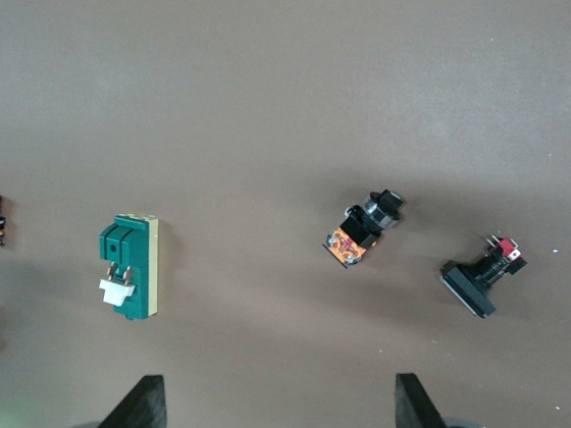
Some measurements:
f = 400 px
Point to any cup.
Not in the image
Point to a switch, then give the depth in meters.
(131, 265), 0.435m
